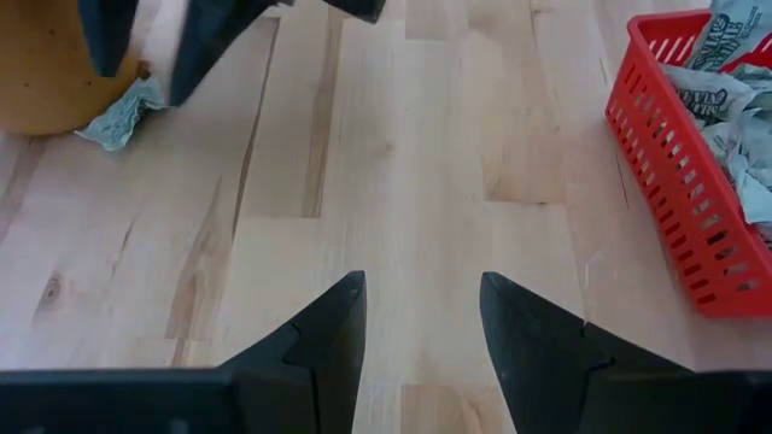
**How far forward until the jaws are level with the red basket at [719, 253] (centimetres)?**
Approx. 5.1 cm

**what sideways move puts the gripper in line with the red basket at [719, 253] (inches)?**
Right by 5.0 in

